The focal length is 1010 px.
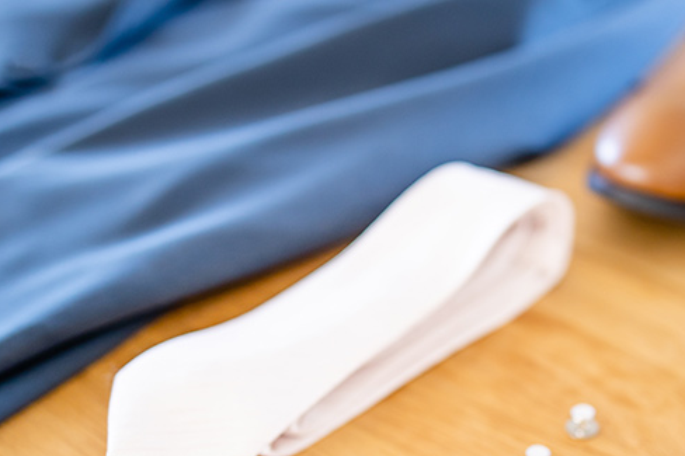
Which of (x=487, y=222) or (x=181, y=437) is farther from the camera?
(x=487, y=222)

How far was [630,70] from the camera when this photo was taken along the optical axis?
2.17ft

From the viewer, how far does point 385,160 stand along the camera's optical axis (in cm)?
56

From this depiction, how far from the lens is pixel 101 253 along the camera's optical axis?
0.52 metres

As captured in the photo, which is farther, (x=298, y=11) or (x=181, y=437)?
(x=298, y=11)

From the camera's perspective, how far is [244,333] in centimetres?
46

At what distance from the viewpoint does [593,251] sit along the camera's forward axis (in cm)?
54

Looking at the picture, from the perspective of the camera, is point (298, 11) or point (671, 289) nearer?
point (671, 289)

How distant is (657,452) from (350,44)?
34 centimetres

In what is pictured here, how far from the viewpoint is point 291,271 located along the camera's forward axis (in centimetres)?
55

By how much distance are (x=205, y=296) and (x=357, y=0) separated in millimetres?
292

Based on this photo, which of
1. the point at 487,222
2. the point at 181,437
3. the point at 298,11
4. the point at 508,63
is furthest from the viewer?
the point at 298,11

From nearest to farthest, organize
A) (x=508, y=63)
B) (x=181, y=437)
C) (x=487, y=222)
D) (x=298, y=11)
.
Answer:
(x=181, y=437)
(x=487, y=222)
(x=508, y=63)
(x=298, y=11)

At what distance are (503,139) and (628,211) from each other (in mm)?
84

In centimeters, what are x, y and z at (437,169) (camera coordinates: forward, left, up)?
(56, -5, 3)

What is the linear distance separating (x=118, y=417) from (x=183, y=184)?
0.17 meters

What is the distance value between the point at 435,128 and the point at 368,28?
107mm

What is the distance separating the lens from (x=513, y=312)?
50 cm

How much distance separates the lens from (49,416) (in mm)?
474

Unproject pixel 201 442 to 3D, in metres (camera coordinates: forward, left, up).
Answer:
(0.41, 0.06, -0.09)

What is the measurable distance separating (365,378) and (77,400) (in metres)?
0.14

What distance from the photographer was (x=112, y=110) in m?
0.63

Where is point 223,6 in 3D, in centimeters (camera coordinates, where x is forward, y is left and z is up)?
(76, 8, 16)
